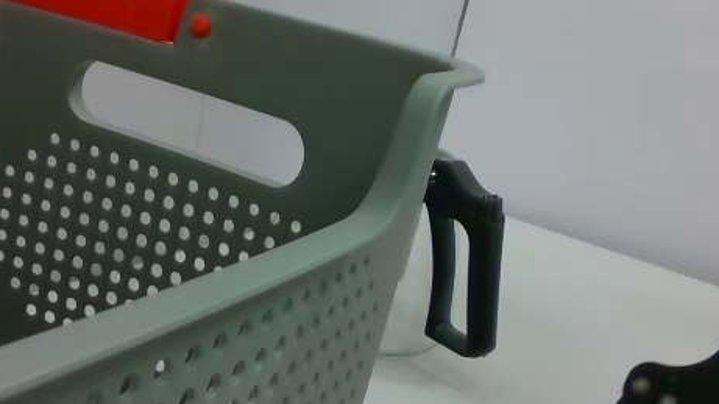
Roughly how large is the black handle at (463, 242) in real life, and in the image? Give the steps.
True span: about 10.6 cm
Endpoints: (463, 163), (463, 354)
Span in the image = 354 - 163 = 191 px
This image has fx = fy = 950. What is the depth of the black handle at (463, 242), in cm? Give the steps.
Distance from the camera = focal length * true span / span in the image = 950 * 10.6 / 191 = 52.7 cm
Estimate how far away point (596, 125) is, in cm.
86.5
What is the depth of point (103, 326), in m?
0.16
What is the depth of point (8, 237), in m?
0.43
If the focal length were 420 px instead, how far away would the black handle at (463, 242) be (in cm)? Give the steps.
Distance from the camera = focal length * true span / span in the image = 420 * 10.6 / 191 = 23.3 cm
